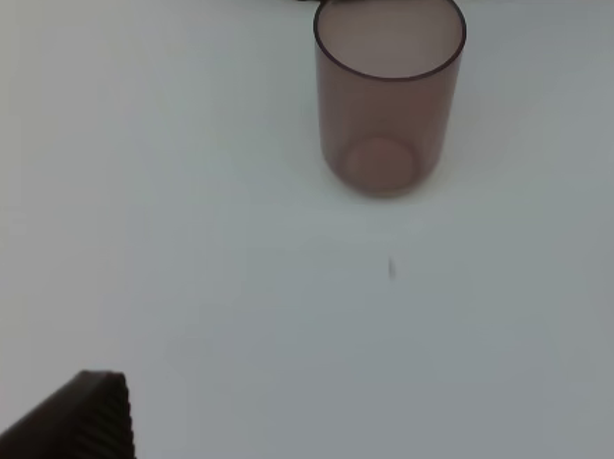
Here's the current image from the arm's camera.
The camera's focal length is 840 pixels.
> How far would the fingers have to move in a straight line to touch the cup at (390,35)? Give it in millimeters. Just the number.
294
